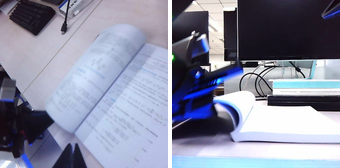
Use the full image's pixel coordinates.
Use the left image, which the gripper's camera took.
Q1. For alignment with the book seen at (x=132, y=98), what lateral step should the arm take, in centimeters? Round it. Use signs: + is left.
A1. -9

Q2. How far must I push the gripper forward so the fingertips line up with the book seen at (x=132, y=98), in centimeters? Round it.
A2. 19

